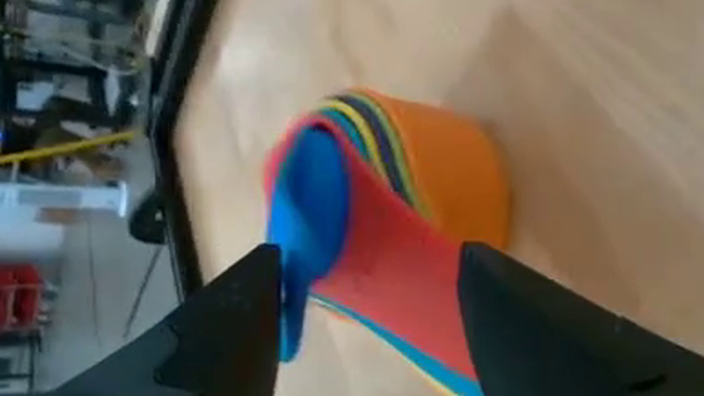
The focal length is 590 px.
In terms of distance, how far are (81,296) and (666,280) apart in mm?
4656

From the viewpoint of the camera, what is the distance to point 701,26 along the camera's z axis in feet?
0.543

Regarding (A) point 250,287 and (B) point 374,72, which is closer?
(A) point 250,287

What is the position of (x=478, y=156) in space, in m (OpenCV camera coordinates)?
(0.045, -0.015, 0.216)

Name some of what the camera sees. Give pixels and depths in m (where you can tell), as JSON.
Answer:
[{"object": "blue handle", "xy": [301, 270]}, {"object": "red handle", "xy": [398, 270], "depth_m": 0.159}]

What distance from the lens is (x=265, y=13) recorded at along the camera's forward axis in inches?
16.30

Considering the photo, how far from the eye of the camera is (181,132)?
1.875 feet

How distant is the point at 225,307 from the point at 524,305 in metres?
0.040

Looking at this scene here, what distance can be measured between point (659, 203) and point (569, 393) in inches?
4.86

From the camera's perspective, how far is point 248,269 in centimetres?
9.2

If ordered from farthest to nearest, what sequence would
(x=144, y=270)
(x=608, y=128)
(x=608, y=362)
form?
(x=144, y=270), (x=608, y=128), (x=608, y=362)

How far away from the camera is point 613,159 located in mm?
188

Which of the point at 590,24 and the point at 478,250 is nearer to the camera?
the point at 478,250

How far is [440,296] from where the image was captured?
6.06 inches

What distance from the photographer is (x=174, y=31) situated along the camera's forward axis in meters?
0.551

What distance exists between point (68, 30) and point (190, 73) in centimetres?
398.6

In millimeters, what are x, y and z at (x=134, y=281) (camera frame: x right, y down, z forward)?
(-1514, 580, 4038)

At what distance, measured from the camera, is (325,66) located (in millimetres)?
341
